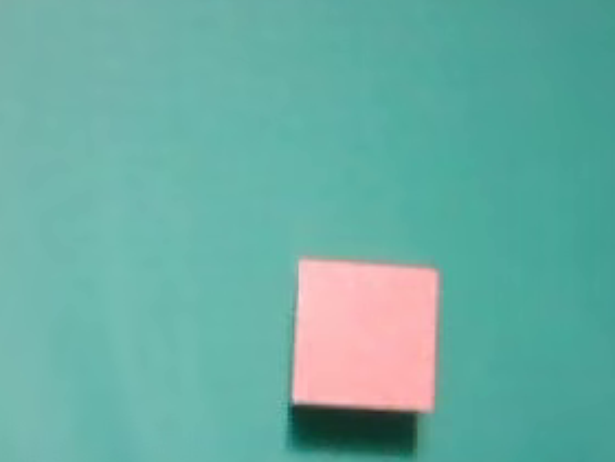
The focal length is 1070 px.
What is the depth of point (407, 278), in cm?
24.0
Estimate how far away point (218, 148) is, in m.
0.270
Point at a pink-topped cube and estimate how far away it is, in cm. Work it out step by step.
Location: (370, 317)
Edge pixels: (362, 407), (370, 264)
Apparent size = √((370 − 362)² + (407 − 264)²) = 143 px
Physical size ≈ 3.2 cm
Distance = focal length × physical size ÷ apparent size = 1070 × 3.2 ÷ 143 = 23.9 cm
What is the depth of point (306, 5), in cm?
27.6
